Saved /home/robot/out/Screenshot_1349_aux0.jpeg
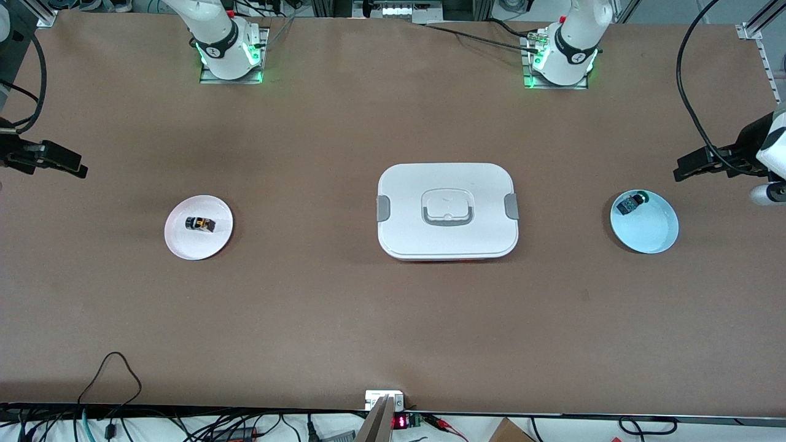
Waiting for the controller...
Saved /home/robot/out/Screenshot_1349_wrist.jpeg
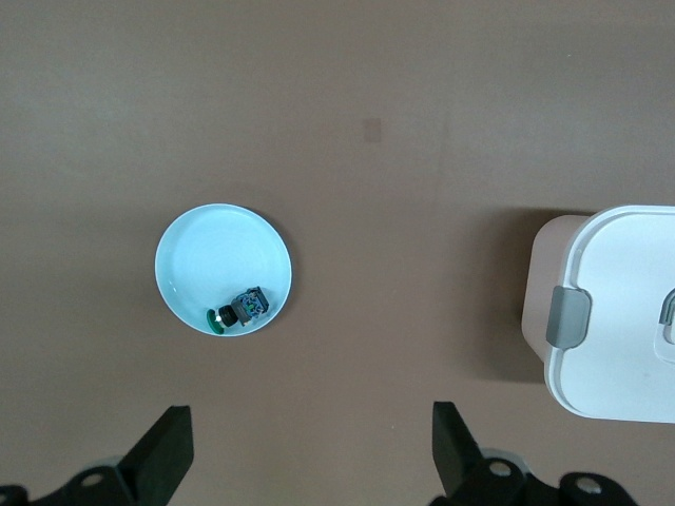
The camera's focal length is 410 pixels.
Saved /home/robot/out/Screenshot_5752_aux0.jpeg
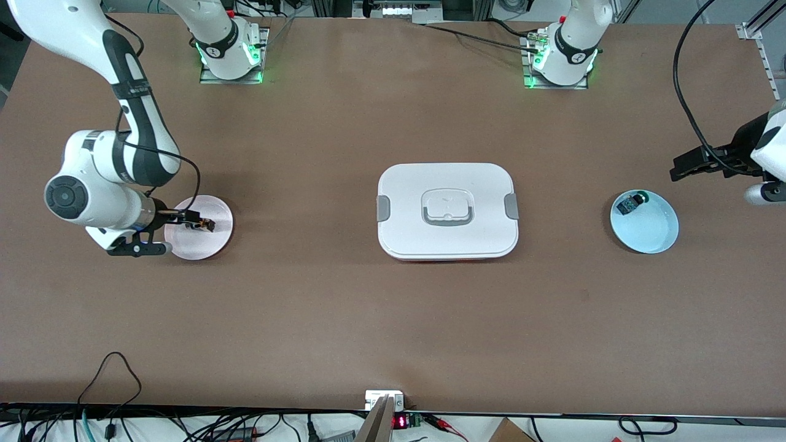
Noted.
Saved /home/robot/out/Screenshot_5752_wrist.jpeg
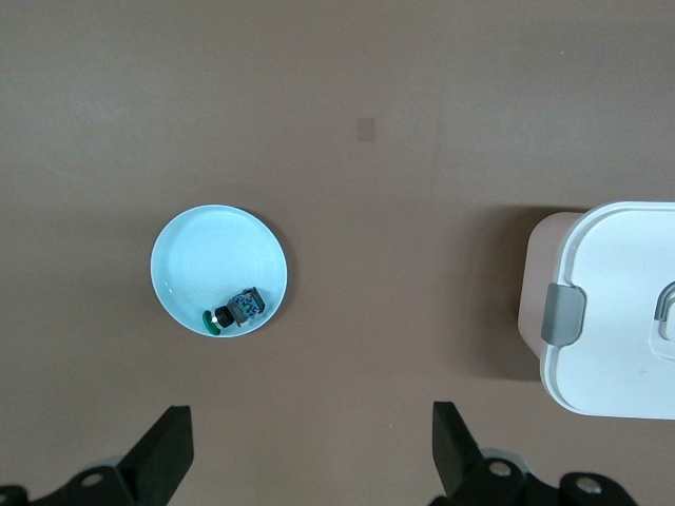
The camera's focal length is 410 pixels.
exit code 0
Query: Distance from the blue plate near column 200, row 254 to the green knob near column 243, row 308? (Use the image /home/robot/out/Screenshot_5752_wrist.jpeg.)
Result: Straight-line distance, the green knob near column 243, row 308 to the blue plate near column 200, row 254: 9.6 cm.
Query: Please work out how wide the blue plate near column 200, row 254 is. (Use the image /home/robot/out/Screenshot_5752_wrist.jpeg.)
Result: Width-wise, the blue plate near column 200, row 254 comes in at 18.5 cm.
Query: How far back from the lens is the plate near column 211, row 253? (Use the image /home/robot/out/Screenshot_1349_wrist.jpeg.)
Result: The plate near column 211, row 253 sits 56.3 cm from the camera.
